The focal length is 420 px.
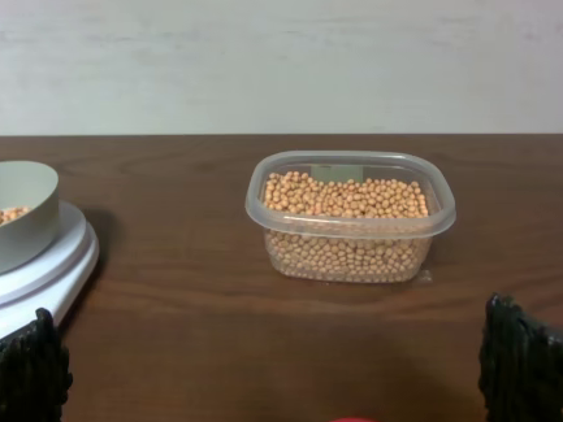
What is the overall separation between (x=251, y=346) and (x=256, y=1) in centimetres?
42.4

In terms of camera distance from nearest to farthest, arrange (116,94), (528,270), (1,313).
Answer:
(1,313), (528,270), (116,94)

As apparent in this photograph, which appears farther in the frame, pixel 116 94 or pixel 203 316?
pixel 116 94

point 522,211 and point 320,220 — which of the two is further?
point 522,211

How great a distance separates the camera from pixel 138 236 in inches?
16.15

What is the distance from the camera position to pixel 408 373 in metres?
0.282

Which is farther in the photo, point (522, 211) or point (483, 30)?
point (483, 30)

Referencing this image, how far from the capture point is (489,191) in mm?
472

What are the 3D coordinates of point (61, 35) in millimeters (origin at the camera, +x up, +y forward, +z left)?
(240, 553, 300)

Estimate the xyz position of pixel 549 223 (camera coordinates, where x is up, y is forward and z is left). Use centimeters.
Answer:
(-1.2, 42.1, -26.1)

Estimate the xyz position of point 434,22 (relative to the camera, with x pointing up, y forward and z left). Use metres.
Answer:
(0.237, 0.531, -0.192)

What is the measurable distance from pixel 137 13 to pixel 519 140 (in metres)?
0.539

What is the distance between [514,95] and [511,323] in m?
0.588

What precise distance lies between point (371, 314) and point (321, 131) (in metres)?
0.347

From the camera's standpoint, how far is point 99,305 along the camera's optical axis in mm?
333

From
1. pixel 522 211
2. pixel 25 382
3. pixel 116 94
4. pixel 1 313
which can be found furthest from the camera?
pixel 116 94

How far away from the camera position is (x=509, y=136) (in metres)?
0.595

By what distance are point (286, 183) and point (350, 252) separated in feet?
0.300

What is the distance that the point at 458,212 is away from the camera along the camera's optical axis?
0.441 meters

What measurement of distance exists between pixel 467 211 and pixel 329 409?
270 mm

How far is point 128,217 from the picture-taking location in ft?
1.441

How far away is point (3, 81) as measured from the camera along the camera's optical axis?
23.20 inches

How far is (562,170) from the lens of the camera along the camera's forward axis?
50.9cm
